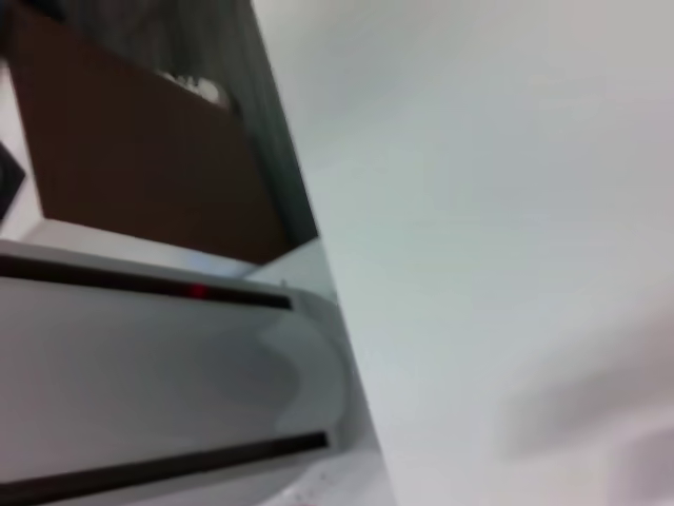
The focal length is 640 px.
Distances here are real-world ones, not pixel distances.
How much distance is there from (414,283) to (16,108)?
692mm

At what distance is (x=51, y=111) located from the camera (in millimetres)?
821

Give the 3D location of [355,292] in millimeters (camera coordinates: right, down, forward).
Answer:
(5, 16, 263)

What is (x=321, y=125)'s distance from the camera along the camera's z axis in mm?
280

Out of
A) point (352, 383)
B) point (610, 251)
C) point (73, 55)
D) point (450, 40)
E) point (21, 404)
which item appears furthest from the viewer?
point (73, 55)

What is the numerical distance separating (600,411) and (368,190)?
12.0 cm

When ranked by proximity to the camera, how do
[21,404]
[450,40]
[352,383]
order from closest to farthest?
1. [450,40]
2. [21,404]
3. [352,383]

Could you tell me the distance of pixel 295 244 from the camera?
1.220 meters

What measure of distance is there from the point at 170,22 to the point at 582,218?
1467 mm

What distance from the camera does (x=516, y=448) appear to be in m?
0.223

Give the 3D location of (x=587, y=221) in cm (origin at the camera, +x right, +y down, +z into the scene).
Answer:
(8.2, -1.1, 21.7)

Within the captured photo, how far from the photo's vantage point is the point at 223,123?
122.6cm

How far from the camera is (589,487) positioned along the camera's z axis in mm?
209

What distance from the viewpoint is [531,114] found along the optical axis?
23.1cm

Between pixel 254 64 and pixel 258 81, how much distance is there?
4.2 cm

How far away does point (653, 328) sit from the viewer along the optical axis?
8.01 inches

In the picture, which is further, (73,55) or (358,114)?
(73,55)

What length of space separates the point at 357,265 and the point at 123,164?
71.6 cm

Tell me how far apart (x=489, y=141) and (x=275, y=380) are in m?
0.430

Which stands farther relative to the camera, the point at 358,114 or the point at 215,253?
the point at 215,253

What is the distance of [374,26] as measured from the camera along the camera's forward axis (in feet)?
0.887

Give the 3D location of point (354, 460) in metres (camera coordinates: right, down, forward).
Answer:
(0.013, 0.248, 0.774)

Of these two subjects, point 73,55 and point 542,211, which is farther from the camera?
point 73,55
